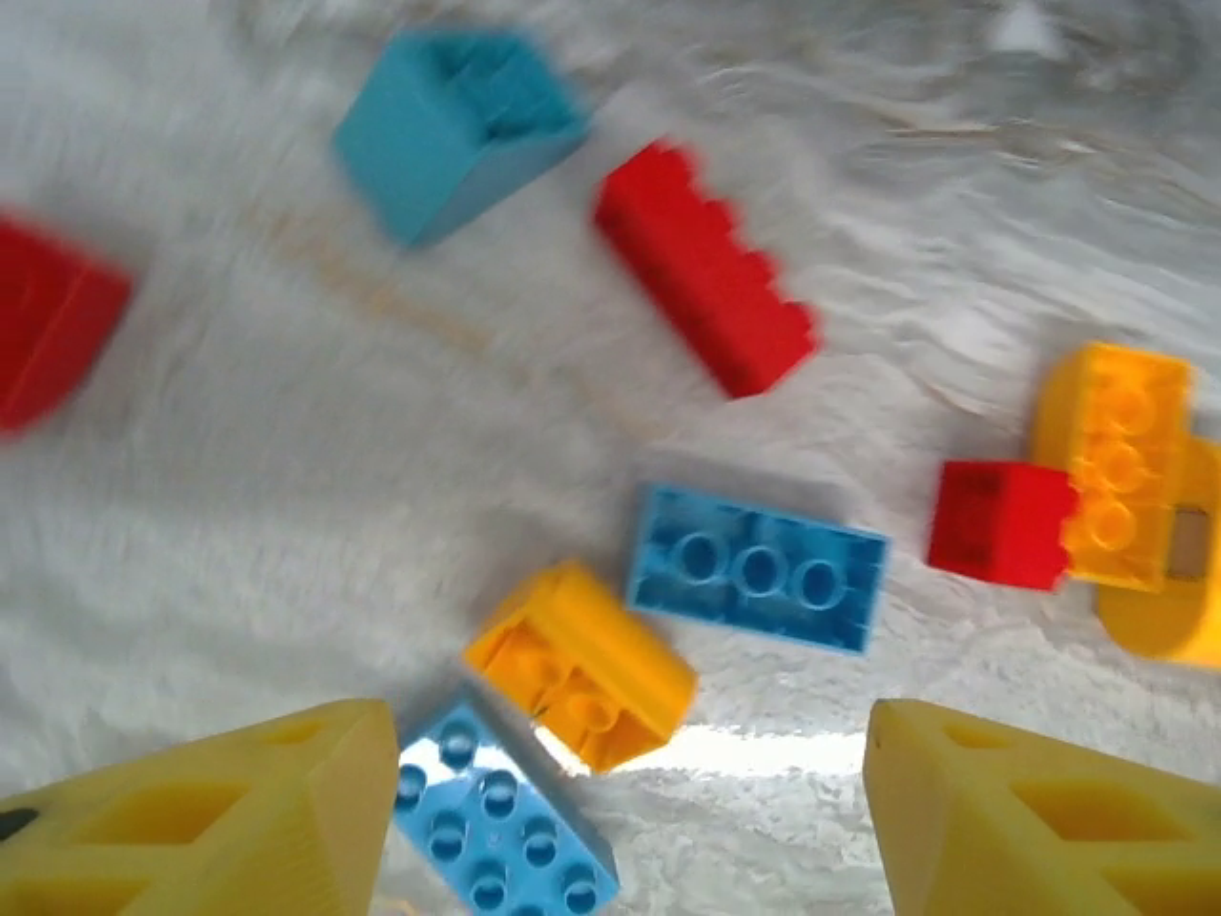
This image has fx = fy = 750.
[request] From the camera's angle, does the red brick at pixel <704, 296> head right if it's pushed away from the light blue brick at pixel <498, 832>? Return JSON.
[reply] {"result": "yes"}
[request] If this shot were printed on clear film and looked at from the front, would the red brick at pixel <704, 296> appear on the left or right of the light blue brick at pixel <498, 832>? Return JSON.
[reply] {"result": "right"}
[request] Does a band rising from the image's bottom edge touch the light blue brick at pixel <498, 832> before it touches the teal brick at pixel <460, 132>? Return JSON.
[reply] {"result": "yes"}
